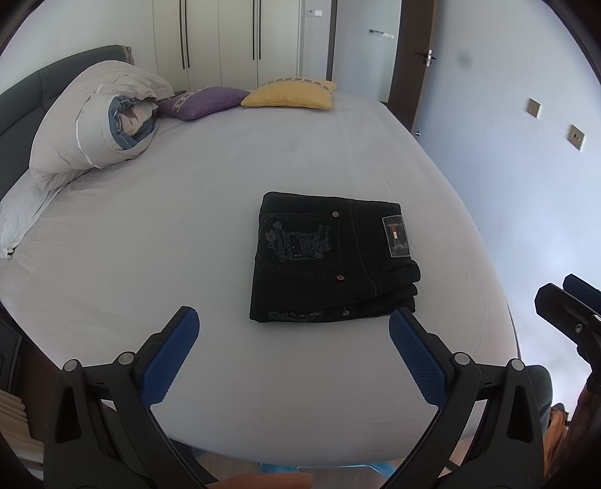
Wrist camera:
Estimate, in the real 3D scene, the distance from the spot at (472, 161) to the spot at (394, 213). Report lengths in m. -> approximately 1.414 meters
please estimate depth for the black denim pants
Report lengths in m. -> approximately 0.350 meters
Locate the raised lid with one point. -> The camera can't see the raised lid from here.
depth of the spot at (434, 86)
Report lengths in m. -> approximately 1.440 meters
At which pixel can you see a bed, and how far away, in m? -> (188, 240), 0.399 meters
